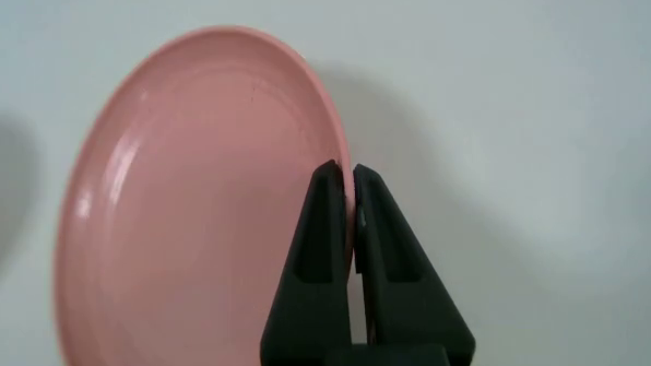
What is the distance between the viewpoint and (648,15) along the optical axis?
6.37 inches

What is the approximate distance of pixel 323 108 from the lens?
120mm

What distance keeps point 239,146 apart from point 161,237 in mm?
60

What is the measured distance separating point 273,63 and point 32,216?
0.180m

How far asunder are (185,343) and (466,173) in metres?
0.144

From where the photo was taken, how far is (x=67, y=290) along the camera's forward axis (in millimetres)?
169

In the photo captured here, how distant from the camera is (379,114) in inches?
6.87

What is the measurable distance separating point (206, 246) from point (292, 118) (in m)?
0.069

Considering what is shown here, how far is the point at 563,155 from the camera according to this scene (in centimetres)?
14.8

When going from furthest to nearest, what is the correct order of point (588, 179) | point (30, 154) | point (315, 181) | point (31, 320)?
point (30, 154) → point (31, 320) → point (588, 179) → point (315, 181)

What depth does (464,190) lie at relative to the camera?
0.501 feet

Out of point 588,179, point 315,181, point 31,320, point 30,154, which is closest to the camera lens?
point 315,181

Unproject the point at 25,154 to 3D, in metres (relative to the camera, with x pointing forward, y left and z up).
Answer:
(0.229, 0.197, 0.019)

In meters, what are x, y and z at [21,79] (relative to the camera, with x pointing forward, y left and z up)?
(0.259, 0.226, 0.077)

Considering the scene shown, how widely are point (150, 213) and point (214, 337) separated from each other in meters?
0.069

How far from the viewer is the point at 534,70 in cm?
16.5

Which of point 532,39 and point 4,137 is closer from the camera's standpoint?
point 532,39

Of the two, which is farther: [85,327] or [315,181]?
[85,327]

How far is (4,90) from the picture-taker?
0.259 meters

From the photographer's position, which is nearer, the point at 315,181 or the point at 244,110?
the point at 315,181

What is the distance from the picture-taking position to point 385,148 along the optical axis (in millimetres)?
167

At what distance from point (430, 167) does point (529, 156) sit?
0.133 ft

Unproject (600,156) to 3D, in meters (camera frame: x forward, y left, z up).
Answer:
(0.145, -0.112, 0.011)
